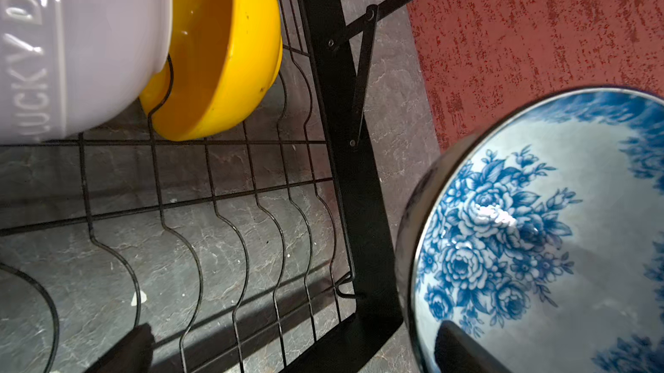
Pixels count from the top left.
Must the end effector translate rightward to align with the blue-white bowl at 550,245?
yes
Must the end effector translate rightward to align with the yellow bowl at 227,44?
no
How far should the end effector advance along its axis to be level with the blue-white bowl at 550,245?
~4.4 centimeters
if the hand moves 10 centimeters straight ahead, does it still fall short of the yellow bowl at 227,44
no
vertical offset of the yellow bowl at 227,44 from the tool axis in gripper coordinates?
7.9 centimeters up
